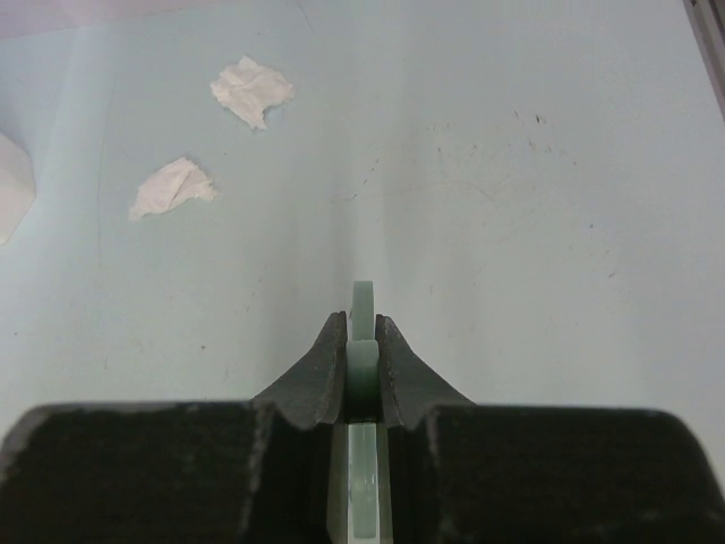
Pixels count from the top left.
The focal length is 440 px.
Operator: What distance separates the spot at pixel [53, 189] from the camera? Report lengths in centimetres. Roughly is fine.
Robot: 52 cm or so.
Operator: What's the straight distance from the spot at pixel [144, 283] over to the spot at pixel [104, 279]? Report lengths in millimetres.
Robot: Straight line: 49 mm.
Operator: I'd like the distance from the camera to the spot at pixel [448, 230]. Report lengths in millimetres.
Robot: It's about 430 mm away.
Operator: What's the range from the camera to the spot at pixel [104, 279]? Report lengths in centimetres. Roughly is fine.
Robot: Its depth is about 47 cm.
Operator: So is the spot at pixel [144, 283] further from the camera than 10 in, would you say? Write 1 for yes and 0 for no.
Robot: 1
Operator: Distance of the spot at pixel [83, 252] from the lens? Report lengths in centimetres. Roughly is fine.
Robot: Estimated at 48 cm.
